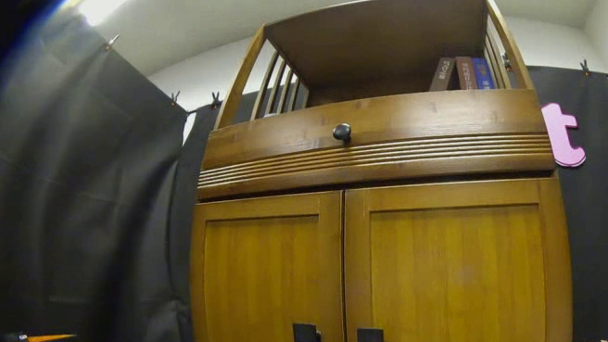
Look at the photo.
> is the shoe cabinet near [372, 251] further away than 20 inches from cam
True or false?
False
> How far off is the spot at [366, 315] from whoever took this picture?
12.7 inches
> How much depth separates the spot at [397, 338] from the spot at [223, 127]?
12.8 inches
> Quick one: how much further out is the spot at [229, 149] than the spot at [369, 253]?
7.6 inches
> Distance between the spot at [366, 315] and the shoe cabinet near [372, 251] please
3.7 inches
